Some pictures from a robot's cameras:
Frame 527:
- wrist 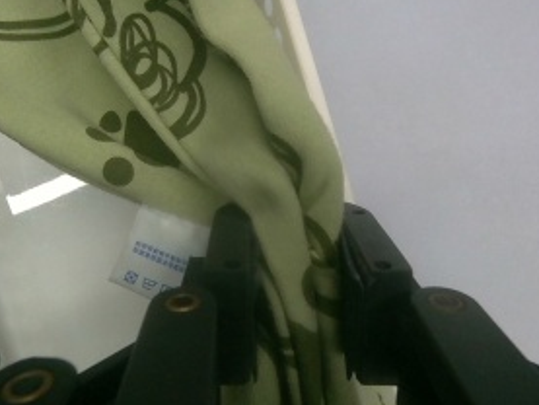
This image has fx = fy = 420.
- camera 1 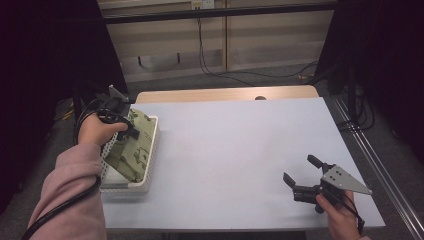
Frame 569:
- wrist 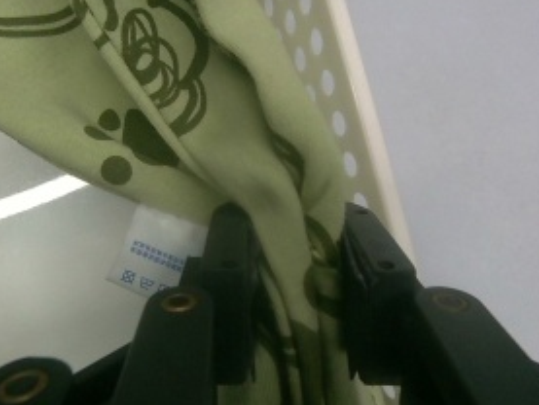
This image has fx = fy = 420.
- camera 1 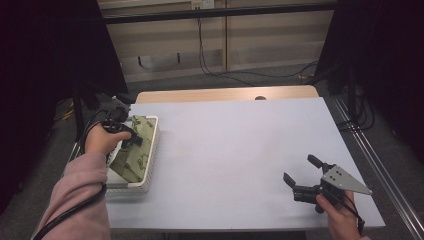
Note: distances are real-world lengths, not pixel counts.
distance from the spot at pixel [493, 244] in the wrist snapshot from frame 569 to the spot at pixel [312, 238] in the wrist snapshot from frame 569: 18.1 centimeters
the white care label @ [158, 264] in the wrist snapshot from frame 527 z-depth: 12.3 centimeters
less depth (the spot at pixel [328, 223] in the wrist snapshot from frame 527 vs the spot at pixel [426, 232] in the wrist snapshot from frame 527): the spot at pixel [328, 223] in the wrist snapshot from frame 527
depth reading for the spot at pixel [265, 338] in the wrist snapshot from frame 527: 9.1 centimeters
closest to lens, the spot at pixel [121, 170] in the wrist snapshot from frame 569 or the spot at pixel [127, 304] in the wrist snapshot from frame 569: the spot at pixel [121, 170] in the wrist snapshot from frame 569
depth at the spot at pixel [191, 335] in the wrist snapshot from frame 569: 6.2 centimeters
